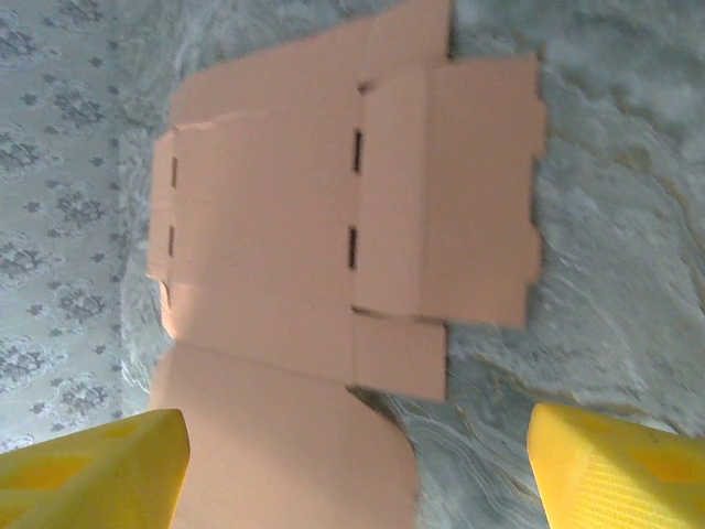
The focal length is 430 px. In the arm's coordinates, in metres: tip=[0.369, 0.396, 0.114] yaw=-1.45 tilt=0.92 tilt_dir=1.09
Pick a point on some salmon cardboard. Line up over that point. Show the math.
Salmon cardboard: pixel (342, 187)
Spot straight below the gripper: (542, 363)
Gap right in the picture: about -0.088 m
Gap up in the picture: about 0.076 m
Picture right, in the arm's axes = (cos(yaw), sin(yaw)) = (cos(-1.45), sin(-1.45)) = (0.121, -0.993)
Picture up, in the arm's axes = (-sin(yaw), cos(yaw)) = (0.993, 0.121)
Move = gap right * picture right + gap up * picture up = -0.088 * (0.121, -0.993) + 0.076 * (0.993, 0.121) = (0.065, 0.097) m
Goal = tip + move = (0.369, 0.396) + (0.065, 0.097) = (0.434, 0.493) m
Distance to move = sqrt(0.065^2 + 0.097^2) = 0.117 m
Lined up before moving (within 0.02 m)? 0.117 >= 0.02, so no
